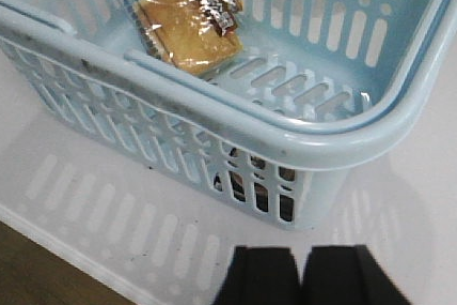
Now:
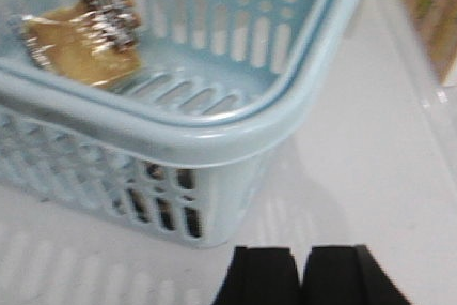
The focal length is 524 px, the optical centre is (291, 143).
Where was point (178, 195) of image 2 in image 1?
[278, 184]
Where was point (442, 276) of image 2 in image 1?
out of view
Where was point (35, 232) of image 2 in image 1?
[138, 198]
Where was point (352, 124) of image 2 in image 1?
[443, 123]
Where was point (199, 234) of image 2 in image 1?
[290, 219]
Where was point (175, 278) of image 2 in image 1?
hidden
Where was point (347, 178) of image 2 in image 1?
[433, 178]
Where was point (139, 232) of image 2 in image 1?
[233, 208]
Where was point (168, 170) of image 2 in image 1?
[275, 166]
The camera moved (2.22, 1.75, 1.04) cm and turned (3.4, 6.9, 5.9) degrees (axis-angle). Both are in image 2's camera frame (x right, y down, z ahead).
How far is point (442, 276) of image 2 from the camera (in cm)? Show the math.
In image 1: out of view, so can't triangulate
Depth by eye: about 40.1 cm
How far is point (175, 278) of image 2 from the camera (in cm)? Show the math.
In image 1: hidden, so can't triangulate
Depth by eye: about 38.1 cm
